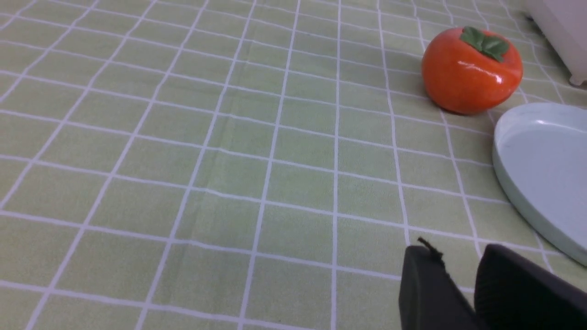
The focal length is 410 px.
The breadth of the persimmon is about 0.076 metres.
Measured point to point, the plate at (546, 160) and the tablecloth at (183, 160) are 0.269 metres apart.
